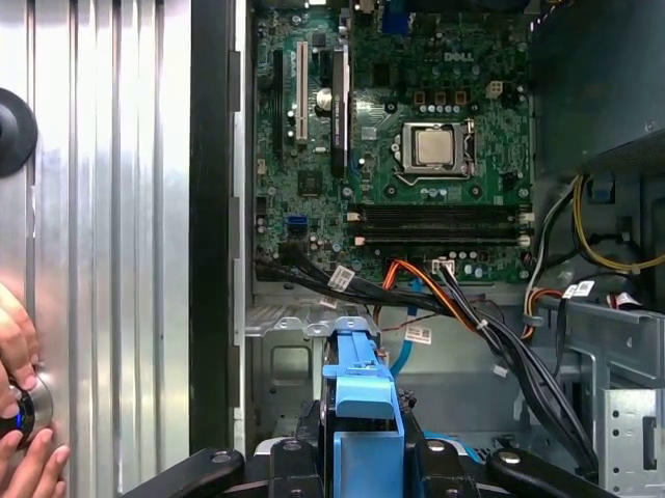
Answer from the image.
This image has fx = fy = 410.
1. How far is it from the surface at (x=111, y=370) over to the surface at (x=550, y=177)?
435 mm
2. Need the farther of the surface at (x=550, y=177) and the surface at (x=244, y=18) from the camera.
the surface at (x=550, y=177)
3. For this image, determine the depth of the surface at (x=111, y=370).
378 mm
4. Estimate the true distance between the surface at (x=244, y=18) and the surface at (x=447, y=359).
316 mm
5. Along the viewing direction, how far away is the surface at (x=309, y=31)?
364 mm
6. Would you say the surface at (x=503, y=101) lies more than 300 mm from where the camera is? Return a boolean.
true
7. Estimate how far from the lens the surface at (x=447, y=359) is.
380 mm
